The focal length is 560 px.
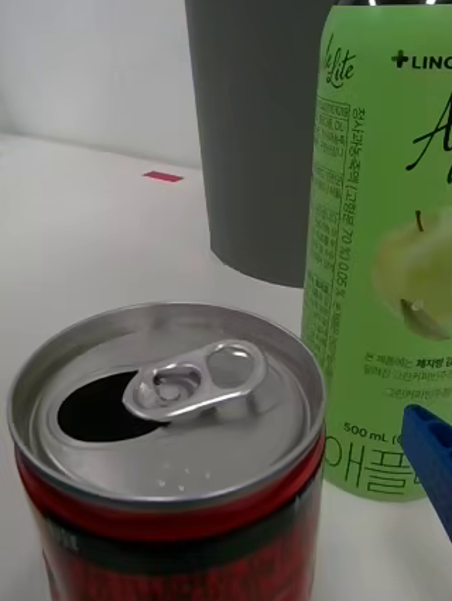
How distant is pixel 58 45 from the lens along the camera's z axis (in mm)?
644

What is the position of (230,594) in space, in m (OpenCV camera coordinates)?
(0.001, 0.043, 0.083)

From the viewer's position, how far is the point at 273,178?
311mm

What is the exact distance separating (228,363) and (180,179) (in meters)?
0.48

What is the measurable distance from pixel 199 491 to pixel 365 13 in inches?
4.87

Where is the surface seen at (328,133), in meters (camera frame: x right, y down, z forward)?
(0.029, -0.048, 0.157)

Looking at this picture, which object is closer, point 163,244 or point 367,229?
point 367,229

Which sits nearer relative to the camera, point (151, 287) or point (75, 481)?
point (75, 481)

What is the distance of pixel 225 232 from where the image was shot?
363 mm

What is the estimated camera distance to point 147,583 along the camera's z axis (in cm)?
7.8

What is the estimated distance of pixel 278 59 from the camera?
0.28 metres

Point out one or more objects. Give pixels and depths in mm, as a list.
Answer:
- bright green plastic bottle [428,225]: 151 mm
- gray bin [271,55]: 277 mm
- small red can [177,519]: 74 mm

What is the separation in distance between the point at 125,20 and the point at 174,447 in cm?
59.3

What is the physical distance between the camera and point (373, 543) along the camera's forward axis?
0.627 ft

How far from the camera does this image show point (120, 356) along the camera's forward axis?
0.10m

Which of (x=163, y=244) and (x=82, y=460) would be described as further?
(x=163, y=244)

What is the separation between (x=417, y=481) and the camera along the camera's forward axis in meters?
0.20

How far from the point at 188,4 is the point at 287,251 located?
0.15 meters
